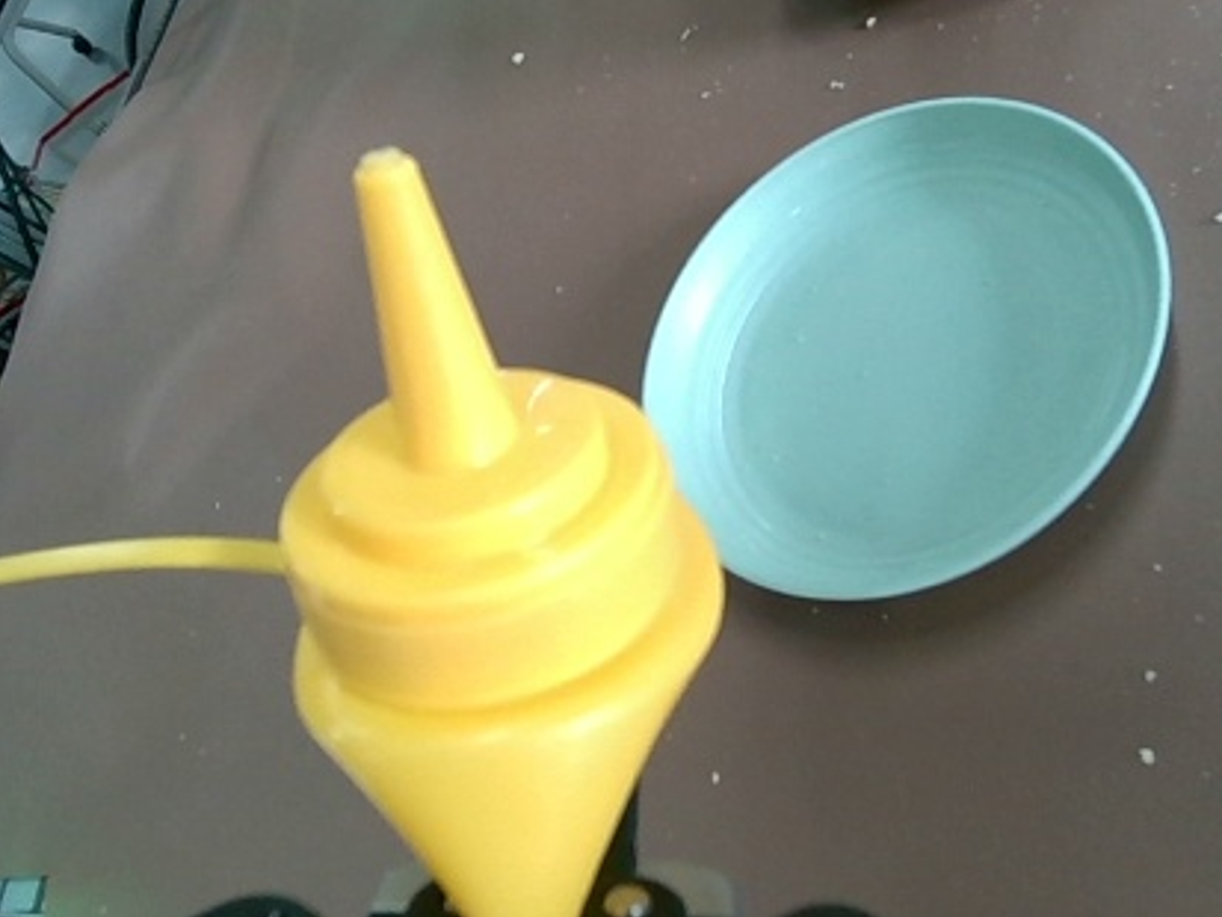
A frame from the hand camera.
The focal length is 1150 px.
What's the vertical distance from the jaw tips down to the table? 8 inches
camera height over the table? 14 inches
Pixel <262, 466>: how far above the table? 0 inches
